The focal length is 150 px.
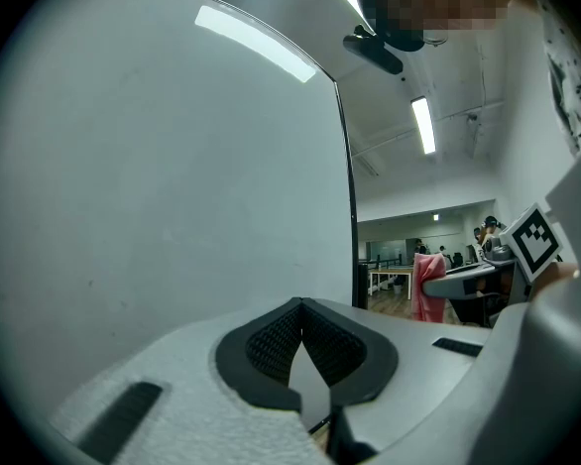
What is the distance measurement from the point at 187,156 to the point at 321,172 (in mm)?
196

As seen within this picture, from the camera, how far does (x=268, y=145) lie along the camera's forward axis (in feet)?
0.573

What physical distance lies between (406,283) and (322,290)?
210.64 inches

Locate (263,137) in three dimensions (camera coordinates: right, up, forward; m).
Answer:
(-0.036, 0.121, 0.170)

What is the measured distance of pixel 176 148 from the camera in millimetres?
106

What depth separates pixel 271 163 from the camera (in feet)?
0.577

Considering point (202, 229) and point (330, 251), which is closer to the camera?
point (202, 229)

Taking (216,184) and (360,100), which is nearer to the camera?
(216,184)

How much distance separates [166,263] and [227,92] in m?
0.200

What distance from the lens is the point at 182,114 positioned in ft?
0.347

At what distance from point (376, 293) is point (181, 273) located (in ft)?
15.609

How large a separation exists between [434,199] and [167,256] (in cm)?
392.1

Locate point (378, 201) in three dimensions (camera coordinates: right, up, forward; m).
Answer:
(2.231, 0.773, 3.408)

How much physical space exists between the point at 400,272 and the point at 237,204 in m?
4.778

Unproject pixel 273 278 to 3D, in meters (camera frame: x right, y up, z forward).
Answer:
(-0.020, -0.052, 0.166)

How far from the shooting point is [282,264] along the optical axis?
0.574 feet

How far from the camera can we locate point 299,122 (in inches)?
8.57

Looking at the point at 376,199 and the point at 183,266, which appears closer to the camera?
the point at 183,266

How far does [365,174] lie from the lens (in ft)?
11.472

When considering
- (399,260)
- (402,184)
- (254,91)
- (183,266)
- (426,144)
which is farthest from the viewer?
(399,260)

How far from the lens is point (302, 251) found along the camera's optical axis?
7.75 inches

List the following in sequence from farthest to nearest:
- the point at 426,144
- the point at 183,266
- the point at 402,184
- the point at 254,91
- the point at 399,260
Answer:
the point at 399,260 → the point at 402,184 → the point at 426,144 → the point at 254,91 → the point at 183,266

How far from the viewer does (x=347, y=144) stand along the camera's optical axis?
309 millimetres
